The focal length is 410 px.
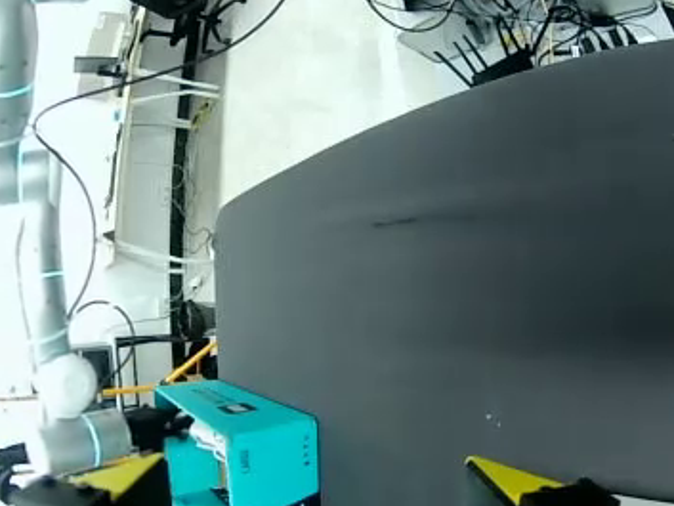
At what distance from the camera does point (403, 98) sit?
1512 millimetres

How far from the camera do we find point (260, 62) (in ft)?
8.115

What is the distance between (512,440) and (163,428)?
626mm

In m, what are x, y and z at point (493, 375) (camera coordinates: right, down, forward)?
(0.158, 0.116, 0.367)

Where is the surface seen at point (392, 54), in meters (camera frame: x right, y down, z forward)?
(0.242, -0.858, 1.566)

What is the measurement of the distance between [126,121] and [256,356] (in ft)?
8.335

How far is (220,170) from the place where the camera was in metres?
2.828

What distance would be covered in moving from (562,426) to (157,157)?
3.710m

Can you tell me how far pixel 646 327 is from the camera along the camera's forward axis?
256 millimetres

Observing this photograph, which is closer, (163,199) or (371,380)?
(371,380)

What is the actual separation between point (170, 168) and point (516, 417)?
11.945 ft

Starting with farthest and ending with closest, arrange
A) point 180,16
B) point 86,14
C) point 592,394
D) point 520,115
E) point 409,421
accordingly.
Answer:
point 86,14
point 180,16
point 409,421
point 520,115
point 592,394

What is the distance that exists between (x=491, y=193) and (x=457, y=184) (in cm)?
4.5

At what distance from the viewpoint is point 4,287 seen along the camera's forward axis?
7.358 feet

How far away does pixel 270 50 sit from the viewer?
2390mm

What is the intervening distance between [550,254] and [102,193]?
3.303 m

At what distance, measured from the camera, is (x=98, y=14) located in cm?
298.1

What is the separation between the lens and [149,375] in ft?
9.784

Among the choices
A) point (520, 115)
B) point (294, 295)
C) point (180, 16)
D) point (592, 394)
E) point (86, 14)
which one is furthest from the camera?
point (86, 14)

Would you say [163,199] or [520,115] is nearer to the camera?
[520,115]

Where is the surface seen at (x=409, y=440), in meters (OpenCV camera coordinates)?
(0.091, 0.221, 0.440)

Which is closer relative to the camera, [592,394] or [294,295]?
[592,394]

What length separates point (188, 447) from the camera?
0.807 meters
